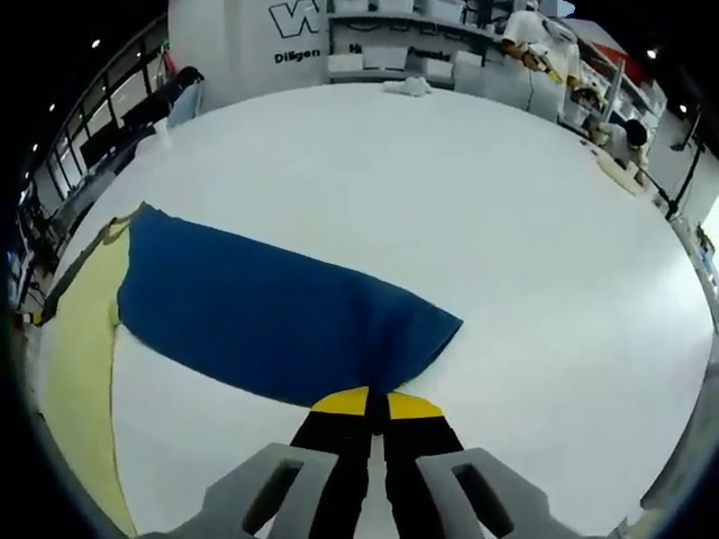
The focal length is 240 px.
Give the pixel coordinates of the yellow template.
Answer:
(73, 337)

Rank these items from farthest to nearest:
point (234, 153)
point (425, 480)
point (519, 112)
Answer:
point (519, 112) → point (234, 153) → point (425, 480)

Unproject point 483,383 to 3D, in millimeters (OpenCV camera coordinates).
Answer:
(69, 64, 127)

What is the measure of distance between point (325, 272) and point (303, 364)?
0.217ft

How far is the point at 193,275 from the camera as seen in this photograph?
163mm

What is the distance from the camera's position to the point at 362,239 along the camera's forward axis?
19.0 cm

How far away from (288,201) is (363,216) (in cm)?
8.1

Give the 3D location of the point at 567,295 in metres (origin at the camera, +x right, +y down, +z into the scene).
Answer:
(0.178, 0.014, 0.163)

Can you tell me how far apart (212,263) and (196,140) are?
497 millimetres

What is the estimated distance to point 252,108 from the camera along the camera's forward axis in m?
0.504

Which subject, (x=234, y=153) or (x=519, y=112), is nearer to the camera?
(x=234, y=153)

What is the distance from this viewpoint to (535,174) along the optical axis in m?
0.288

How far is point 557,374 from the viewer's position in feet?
0.410

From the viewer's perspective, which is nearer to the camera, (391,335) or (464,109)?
(391,335)

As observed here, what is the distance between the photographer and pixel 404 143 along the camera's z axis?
302mm

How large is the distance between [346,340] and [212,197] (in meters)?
0.248

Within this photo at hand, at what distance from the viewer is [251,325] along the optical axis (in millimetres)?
142

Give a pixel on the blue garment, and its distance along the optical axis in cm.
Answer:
[264, 309], 14.9 cm

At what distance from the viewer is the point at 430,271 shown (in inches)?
6.82
